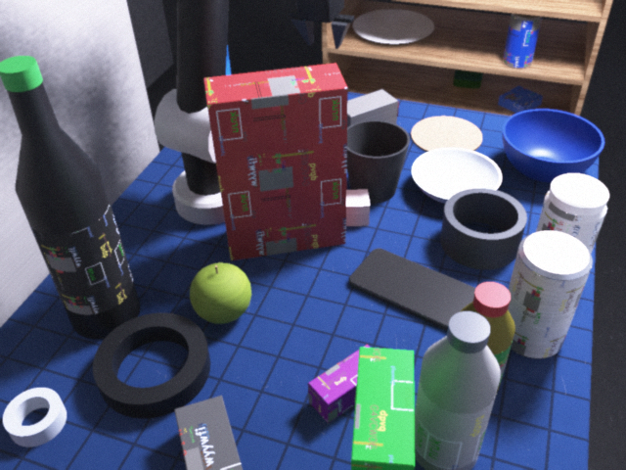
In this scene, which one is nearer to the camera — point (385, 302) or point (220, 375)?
point (220, 375)

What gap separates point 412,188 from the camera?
873 millimetres

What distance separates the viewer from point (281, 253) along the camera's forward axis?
78.3 centimetres

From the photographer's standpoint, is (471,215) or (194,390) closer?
(194,390)

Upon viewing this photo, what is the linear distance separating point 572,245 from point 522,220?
0.143 m

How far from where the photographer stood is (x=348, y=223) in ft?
2.675

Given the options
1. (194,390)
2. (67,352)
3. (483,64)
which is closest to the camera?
(194,390)

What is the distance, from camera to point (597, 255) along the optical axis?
1683 mm

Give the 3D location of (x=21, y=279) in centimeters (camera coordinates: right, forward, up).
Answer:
(-45.7, 100.7, -7.0)

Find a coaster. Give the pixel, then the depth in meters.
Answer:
(446, 134), 0.962 meters

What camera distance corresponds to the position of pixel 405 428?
40.9cm

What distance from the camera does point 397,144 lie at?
0.849 m

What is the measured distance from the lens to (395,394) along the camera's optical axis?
1.406 feet

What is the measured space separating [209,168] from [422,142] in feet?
1.092

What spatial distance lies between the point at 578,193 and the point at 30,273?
0.816 meters

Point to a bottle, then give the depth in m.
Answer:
(68, 211), 0.577 m

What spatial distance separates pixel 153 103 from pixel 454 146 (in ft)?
5.355

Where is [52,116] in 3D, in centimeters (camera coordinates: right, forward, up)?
(-22.3, 54.9, 10.2)

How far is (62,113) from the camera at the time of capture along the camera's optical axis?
3.344 ft

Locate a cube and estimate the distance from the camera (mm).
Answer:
(357,208), 799 mm
